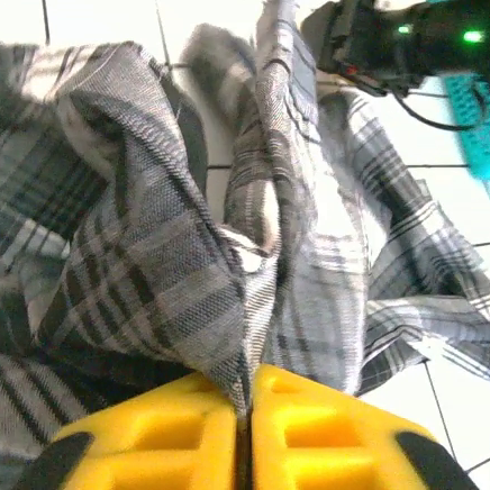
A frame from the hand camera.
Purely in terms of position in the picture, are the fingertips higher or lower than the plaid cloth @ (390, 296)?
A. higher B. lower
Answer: B
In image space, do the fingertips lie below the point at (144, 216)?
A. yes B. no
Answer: A
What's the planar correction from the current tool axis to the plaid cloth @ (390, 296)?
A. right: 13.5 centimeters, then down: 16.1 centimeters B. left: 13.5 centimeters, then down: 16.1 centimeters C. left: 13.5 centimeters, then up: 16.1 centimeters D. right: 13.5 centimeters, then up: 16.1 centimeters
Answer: A
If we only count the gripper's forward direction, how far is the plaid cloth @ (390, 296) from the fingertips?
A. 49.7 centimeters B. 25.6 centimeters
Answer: B
